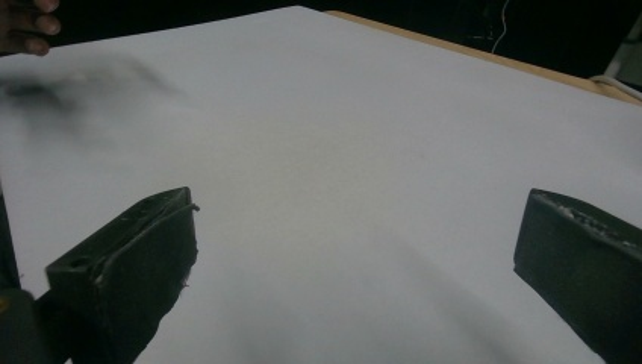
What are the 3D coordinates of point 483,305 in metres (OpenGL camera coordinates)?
(0.081, -0.062, -0.163)

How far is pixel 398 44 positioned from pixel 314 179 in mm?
333

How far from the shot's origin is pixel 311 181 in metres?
0.238

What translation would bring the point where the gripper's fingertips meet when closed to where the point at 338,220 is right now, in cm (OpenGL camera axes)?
(0.2, -1.8, -9.6)

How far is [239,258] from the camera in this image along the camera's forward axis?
0.608ft

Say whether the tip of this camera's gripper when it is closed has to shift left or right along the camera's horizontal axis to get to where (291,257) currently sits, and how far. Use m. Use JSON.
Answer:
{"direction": "left", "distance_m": 0.025}

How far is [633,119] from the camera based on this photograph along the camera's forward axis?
31.4cm

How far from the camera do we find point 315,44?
18.55 inches

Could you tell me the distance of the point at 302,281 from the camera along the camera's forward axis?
0.174 m

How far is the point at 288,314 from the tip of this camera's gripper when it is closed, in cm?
7.9

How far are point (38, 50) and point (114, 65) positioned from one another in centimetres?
8.7

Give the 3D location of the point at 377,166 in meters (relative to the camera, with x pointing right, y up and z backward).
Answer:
(0.044, 0.012, -0.252)

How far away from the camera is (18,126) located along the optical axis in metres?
0.293

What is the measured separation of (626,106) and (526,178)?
0.654 ft

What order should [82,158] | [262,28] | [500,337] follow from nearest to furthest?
[500,337] < [82,158] < [262,28]

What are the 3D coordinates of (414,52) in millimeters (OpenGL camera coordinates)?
(129, 178, -453)

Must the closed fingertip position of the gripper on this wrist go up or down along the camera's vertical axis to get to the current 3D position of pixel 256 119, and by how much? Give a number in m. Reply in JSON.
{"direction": "up", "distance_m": 0.065}

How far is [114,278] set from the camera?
0.057 m

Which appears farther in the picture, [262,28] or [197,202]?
[262,28]

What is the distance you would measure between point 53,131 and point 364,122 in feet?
0.905

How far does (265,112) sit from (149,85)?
148mm

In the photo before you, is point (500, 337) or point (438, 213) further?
point (438, 213)

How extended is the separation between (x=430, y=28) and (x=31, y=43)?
5.381 feet

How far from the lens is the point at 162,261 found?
7.1 centimetres

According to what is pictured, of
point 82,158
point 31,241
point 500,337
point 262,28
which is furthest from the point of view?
point 262,28

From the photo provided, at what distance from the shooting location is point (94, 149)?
0.876 feet
